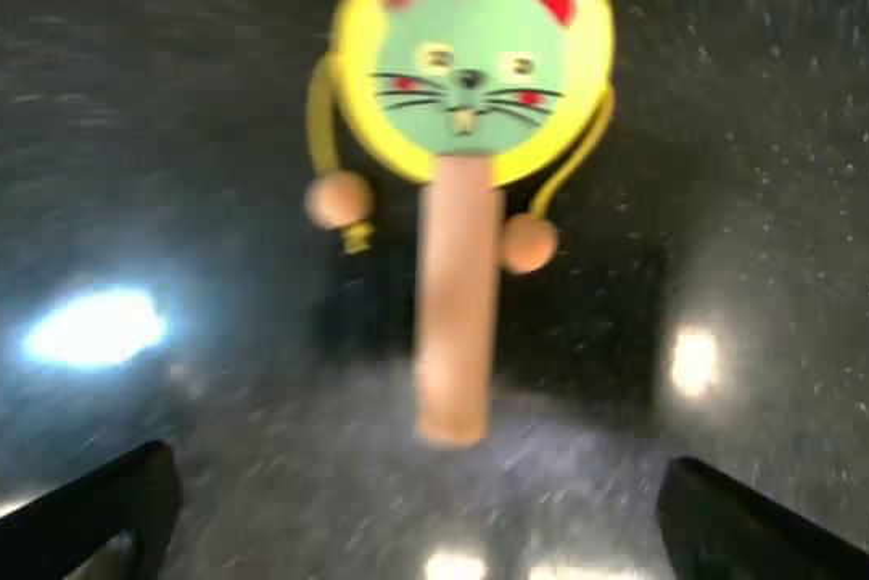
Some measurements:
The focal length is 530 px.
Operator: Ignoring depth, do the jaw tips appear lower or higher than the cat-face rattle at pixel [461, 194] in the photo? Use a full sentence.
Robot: The jaw tips are lower in the photo.
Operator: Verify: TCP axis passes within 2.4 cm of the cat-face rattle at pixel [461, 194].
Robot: no
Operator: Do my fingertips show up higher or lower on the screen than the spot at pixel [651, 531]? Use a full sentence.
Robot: In the photo, the fingertips appear higher than the spot at pixel [651, 531].
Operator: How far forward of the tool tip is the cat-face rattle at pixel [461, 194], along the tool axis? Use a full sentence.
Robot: The approach-axis offset between the TCP and the cat-face rattle at pixel [461, 194] is 21 mm.
